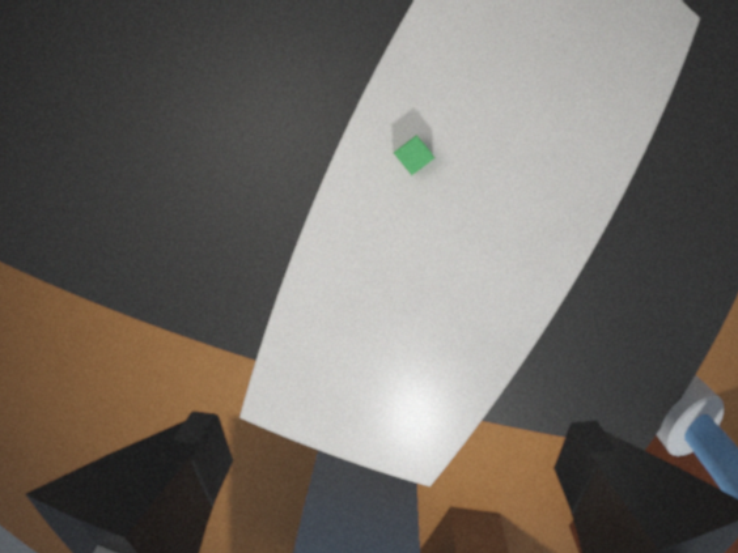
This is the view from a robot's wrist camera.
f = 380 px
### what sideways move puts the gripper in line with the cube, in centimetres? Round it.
right: 1

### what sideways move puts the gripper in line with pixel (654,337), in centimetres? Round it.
right: 25

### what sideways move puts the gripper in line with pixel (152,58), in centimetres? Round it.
left: 20

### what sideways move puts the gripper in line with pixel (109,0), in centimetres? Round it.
left: 26

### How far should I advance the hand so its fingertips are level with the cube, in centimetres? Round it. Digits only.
19

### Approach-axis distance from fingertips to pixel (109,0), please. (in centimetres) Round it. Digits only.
21

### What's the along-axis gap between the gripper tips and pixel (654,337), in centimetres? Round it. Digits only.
21

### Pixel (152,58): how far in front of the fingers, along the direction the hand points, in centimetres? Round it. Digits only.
21

